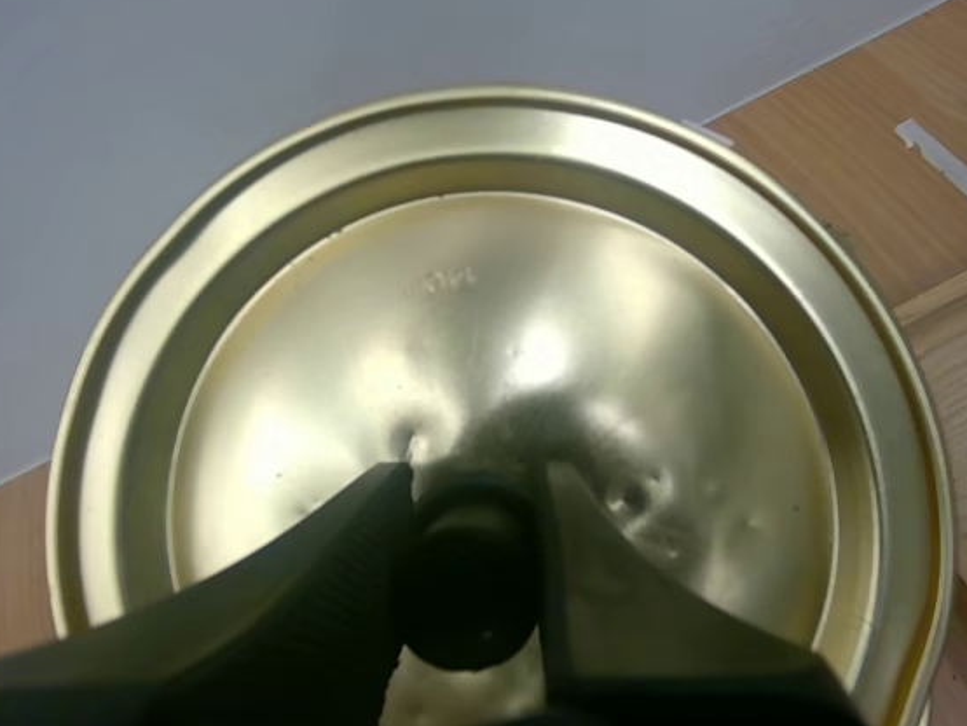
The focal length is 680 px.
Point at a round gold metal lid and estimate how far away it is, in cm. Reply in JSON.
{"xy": [489, 278], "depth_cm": 13.8}
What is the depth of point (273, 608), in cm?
7.1
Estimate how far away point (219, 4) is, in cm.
21.9
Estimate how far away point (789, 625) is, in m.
0.13
